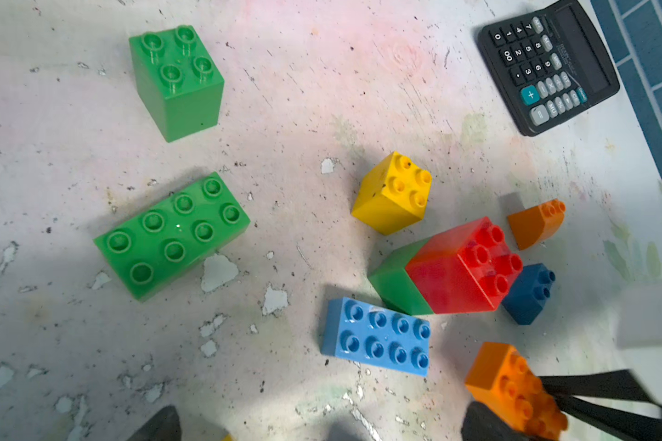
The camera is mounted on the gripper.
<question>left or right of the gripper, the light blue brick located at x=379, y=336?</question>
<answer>Right.</answer>
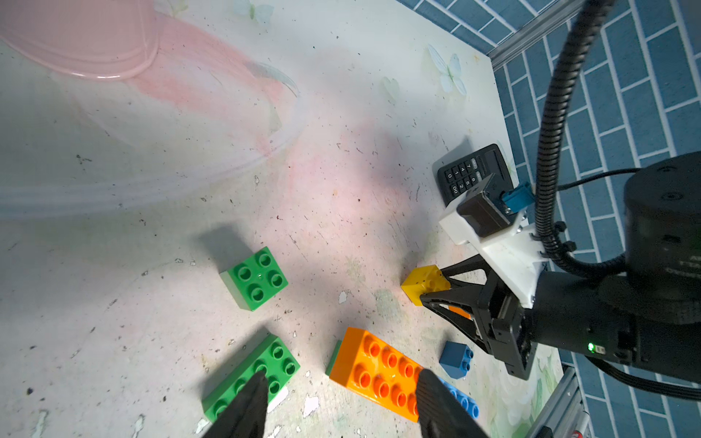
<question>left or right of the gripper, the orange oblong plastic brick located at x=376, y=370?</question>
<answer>Right.</answer>
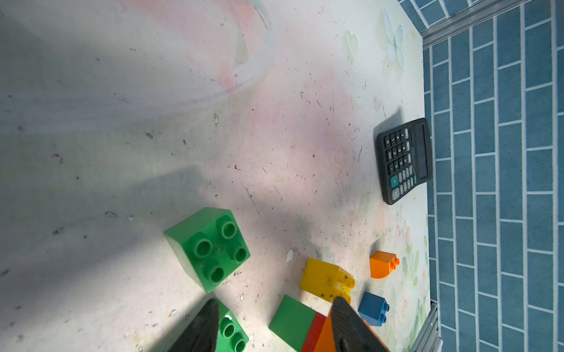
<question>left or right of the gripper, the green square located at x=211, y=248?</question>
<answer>Left.</answer>
